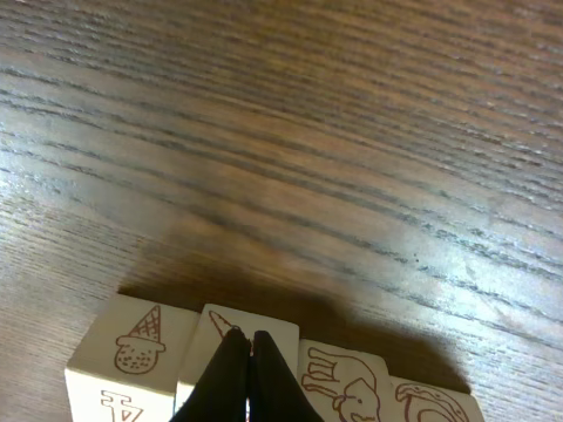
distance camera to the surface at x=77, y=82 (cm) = 9
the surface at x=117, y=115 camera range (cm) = 9
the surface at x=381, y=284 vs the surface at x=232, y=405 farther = surface at x=381, y=284
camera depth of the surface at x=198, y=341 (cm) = 10
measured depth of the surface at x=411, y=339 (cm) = 12
